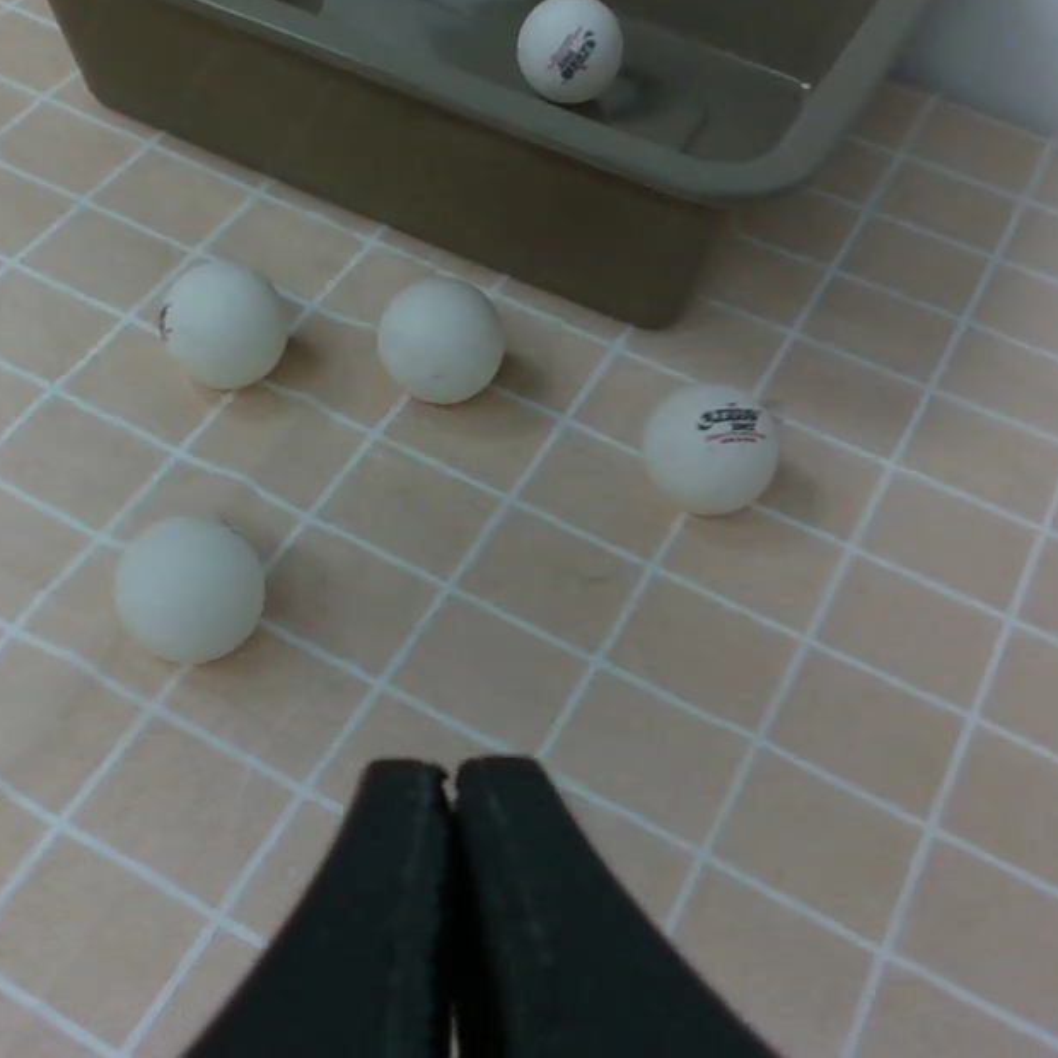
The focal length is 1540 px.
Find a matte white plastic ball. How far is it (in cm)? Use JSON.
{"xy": [707, 432], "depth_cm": 44.5}
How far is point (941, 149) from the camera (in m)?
0.602
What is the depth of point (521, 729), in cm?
41.9
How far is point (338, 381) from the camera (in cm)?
50.1
